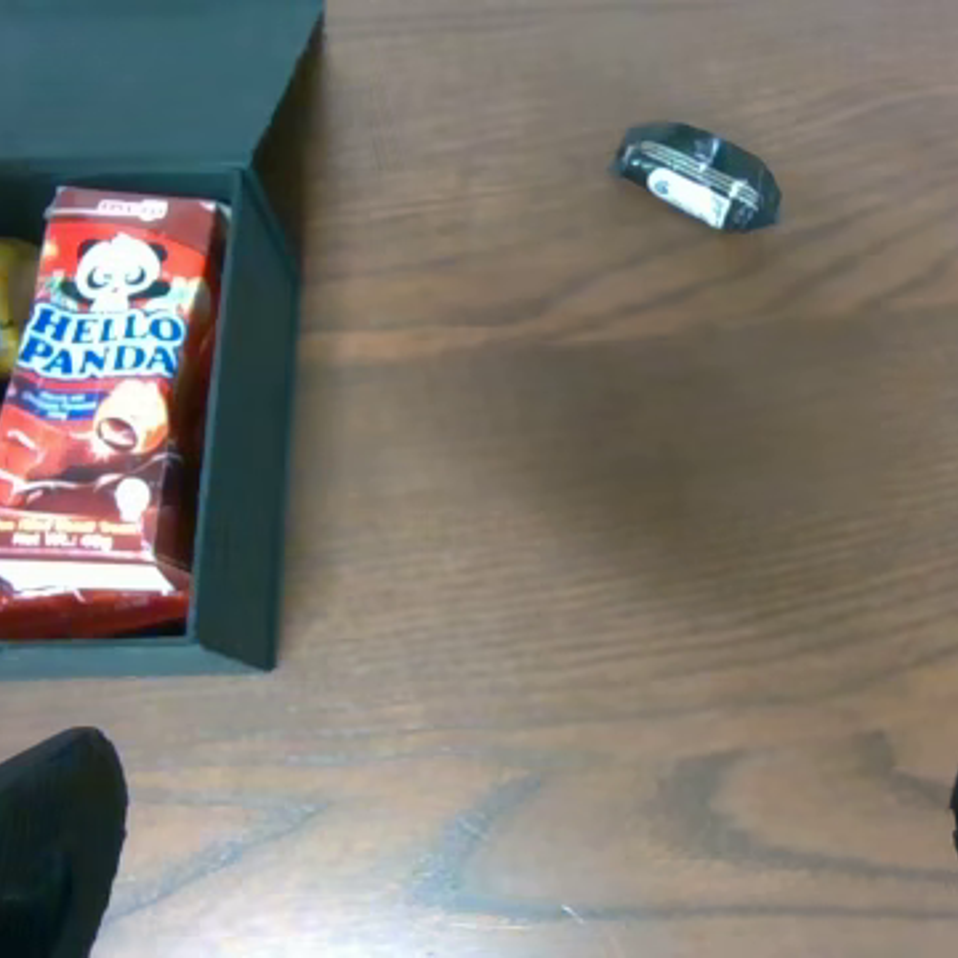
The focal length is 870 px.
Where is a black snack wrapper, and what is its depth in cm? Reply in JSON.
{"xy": [695, 171], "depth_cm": 39.5}
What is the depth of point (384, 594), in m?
0.35
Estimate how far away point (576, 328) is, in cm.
39.3
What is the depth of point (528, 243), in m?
0.41
